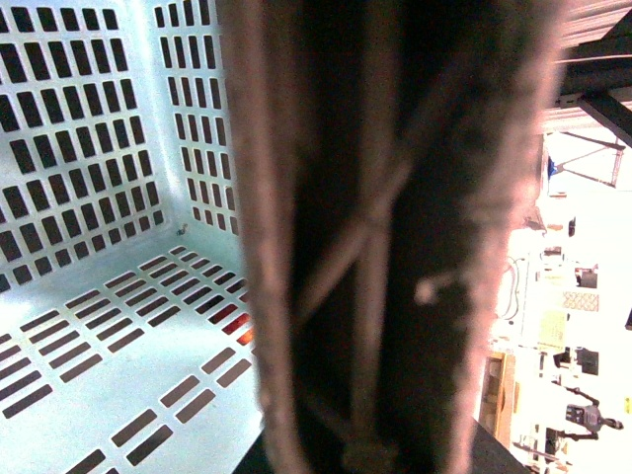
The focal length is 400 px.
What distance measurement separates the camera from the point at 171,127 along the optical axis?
0.30m

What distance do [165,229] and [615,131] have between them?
0.69 m

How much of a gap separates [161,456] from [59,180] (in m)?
0.19

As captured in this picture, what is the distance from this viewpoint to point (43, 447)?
203mm

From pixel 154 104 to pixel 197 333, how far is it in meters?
0.17

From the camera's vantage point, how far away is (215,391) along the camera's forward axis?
23.4 cm

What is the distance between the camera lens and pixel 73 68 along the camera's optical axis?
250 millimetres

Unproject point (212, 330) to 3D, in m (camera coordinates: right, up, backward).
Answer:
(-0.070, -0.060, -0.268)

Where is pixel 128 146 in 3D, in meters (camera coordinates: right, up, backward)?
(-0.139, 0.072, -0.293)

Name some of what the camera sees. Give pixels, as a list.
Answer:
- handle [385, 248]

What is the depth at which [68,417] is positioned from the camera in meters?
0.22

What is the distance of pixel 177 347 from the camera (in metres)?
0.26

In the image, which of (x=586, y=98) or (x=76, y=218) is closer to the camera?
(x=76, y=218)

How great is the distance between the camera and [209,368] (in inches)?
9.67

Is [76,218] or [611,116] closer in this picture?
[76,218]

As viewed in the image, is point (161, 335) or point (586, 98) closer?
point (161, 335)

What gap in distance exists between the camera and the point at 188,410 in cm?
22.4

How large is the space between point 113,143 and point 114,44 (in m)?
0.07
